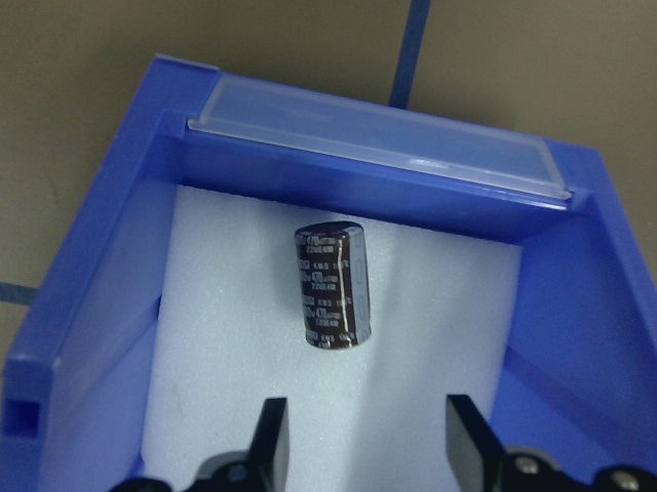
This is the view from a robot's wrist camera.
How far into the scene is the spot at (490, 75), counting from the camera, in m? 0.252 m.
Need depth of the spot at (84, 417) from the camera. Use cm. 15.9 cm.
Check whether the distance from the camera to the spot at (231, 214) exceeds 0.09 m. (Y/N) Y.
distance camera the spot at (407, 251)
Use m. 0.238 m.
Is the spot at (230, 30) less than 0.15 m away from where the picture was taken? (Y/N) N.
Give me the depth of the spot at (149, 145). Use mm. 170 mm.
